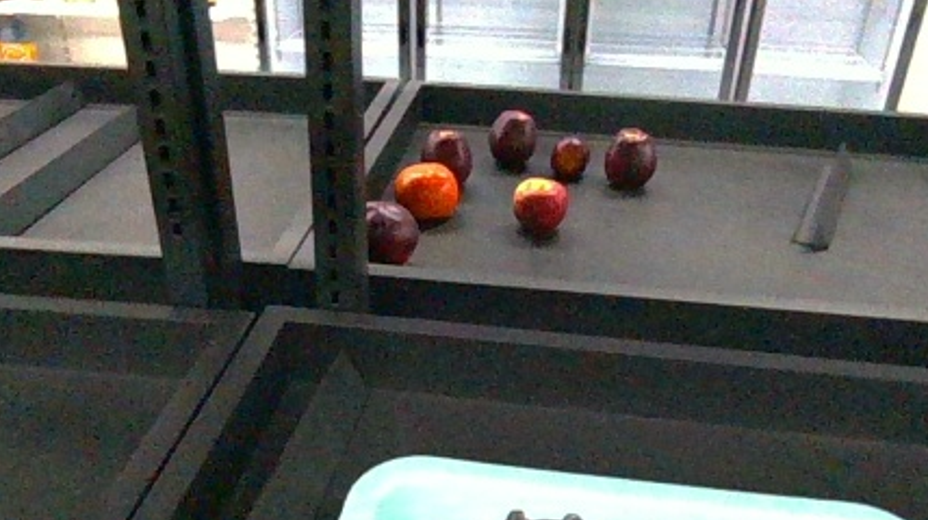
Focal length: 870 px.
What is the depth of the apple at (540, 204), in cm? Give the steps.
Actual span ≈ 8.2 cm
Edge pixels: (540, 178), (540, 237)
Apparent span = 237 - 178 = 59 px
Depth = focal length · actual span / apparent span = 870 · 8.2 / 59 = 120.9 cm
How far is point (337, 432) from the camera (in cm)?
76.2
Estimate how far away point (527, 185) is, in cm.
121.6
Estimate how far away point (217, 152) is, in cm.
82.9
